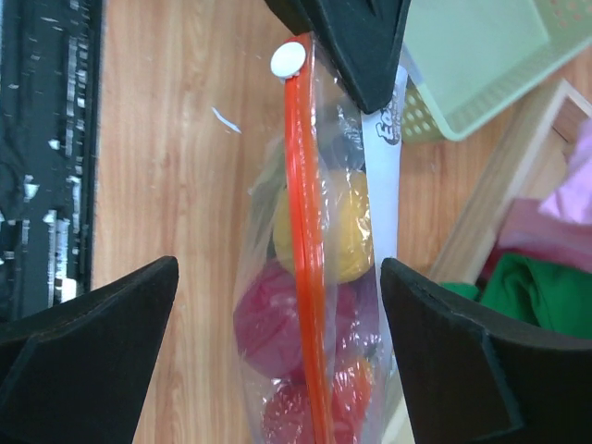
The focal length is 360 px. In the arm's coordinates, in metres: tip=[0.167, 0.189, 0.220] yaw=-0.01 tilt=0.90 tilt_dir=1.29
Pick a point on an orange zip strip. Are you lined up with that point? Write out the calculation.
Orange zip strip: pixel (301, 136)
Going straight down, the gripper lands at: (216, 238)
Error right in the picture ≈ 0.005 m
Error up in the picture ≈ 0.052 m
Picture right, in the arm's axes = (cos(yaw), sin(yaw)) = (cos(-0.01), sin(-0.01)) = (1.000, -0.010)
Picture up, in the arm's axes = (-sin(yaw), cos(yaw)) = (0.010, 1.000)
Move = error right * picture right + error up * picture up = 0.005 * (1.000, -0.010) + 0.052 * (0.010, 1.000) = (0.006, 0.052) m
New position = tip + move = (0.167, 0.189) + (0.006, 0.052) = (0.173, 0.241) m
Length of the move = sqrt(0.006^2 + 0.052^2) = 0.052 m
Lined up (within 0.02 m)? 0.052 >= 0.02, so no
